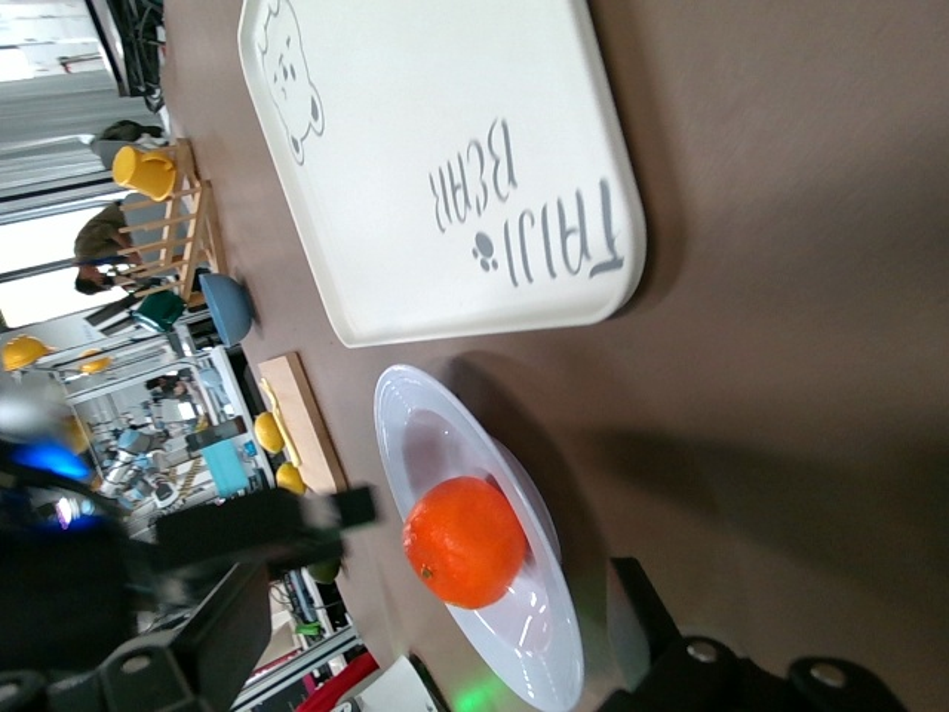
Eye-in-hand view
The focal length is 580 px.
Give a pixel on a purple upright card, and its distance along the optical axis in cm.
I can't answer that: there isn't a purple upright card in the photo.
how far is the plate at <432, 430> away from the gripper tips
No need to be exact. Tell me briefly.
Something like 21 centimeters.
